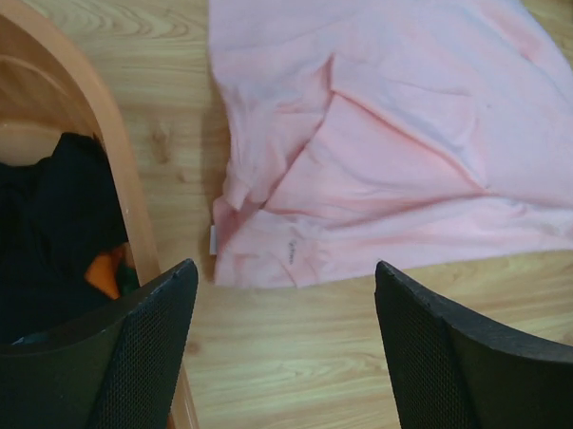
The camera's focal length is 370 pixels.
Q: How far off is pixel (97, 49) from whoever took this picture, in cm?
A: 29.0 cm
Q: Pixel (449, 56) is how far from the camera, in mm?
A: 403 mm
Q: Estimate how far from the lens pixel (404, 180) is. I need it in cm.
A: 37.8 cm
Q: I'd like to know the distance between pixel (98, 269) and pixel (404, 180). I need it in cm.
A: 28.9 cm
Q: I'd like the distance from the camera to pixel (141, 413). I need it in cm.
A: 9.3 cm
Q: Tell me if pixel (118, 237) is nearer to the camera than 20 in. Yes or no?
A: Yes
